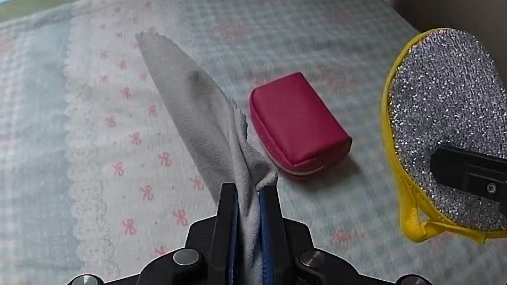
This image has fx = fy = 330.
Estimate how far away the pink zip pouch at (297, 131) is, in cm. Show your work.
Actual size ~ 10.2 cm
Edges: (262, 85), (325, 168)
Apparent size = sqrt((325 - 262)**2 + (168 - 85)**2) = 104 px
Depth = focal length * actual size / apparent size = 330 * 10.2 / 104 = 32.4 cm
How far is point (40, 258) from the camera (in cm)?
23.2
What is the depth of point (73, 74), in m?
0.370
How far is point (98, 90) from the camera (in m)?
0.357
